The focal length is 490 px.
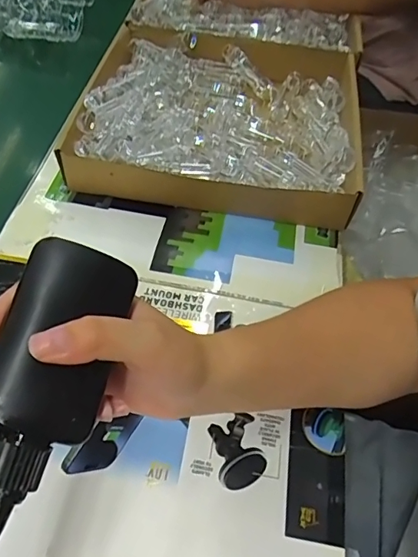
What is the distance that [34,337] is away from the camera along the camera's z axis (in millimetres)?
215

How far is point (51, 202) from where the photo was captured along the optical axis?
49.6 centimetres

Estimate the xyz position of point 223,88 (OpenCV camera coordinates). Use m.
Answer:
(0.019, -0.243, 0.609)

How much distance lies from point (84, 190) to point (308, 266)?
246 mm

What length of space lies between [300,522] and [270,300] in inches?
7.15

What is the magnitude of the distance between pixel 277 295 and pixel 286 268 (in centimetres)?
3.3

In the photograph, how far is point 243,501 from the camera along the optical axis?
0.350 meters

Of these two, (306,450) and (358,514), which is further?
(358,514)

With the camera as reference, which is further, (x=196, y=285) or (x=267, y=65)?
(x=267, y=65)

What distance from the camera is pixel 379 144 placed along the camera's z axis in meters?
0.783

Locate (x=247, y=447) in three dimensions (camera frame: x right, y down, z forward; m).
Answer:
(0.028, 0.126, 0.374)

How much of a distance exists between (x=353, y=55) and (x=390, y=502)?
1.662ft

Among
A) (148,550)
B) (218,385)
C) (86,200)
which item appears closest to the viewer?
(218,385)

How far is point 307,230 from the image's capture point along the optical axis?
0.505 metres

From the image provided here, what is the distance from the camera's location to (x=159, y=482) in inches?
13.88

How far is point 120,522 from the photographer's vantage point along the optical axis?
1.112 ft

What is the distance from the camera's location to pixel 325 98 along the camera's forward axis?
60.2cm

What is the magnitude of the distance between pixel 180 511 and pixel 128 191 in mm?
301

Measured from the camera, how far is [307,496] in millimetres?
355

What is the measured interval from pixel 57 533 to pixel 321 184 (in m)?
0.372

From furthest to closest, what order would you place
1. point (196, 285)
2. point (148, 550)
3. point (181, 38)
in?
point (181, 38) > point (196, 285) > point (148, 550)

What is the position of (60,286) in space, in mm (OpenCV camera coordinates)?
(-71, 4, 231)

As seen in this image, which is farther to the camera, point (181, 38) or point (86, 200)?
point (181, 38)
